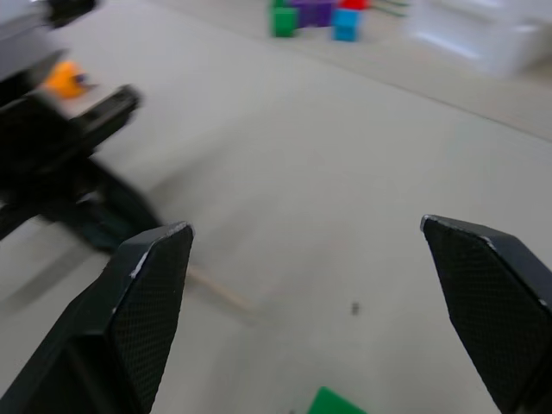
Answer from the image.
point (530, 254) camera depth (m): 0.068
point (45, 62) depth (m): 0.121
point (458, 253) distance from lens (m): 0.082
point (542, 285) / point (488, 290) distance (m): 0.011
